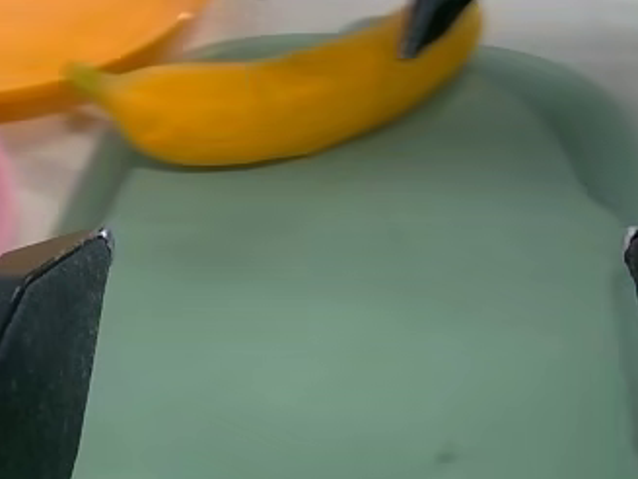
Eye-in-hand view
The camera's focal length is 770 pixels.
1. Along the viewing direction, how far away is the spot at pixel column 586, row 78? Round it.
Estimated at 32 cm.
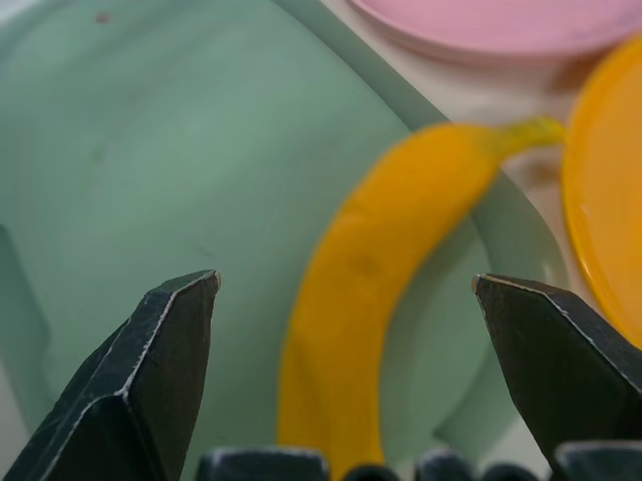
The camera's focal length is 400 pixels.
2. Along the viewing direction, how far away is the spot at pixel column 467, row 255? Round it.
Estimated at 16 cm.
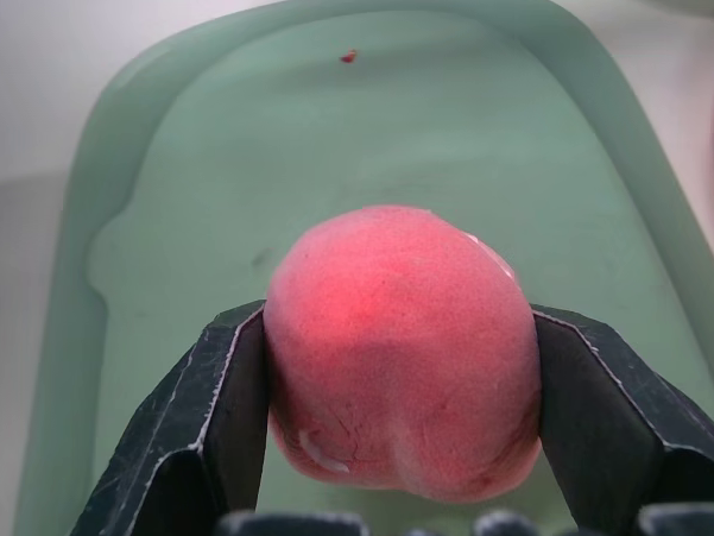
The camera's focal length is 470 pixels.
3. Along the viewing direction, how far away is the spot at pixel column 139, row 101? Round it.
Estimated at 18 cm.
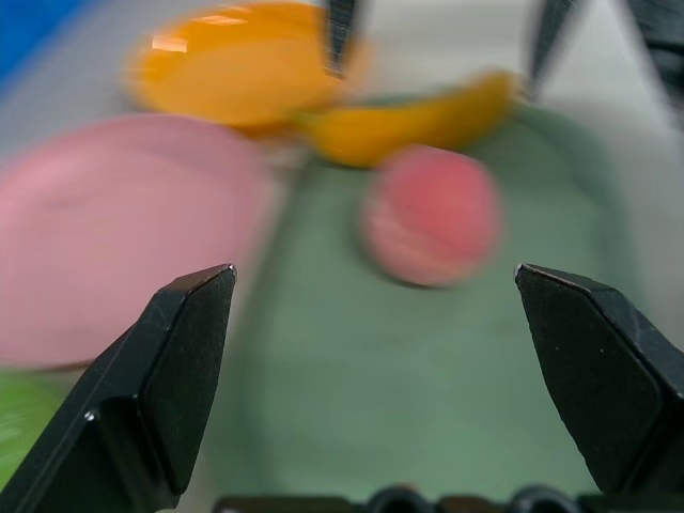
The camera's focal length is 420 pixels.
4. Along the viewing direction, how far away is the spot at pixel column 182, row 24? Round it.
Estimated at 40 cm.
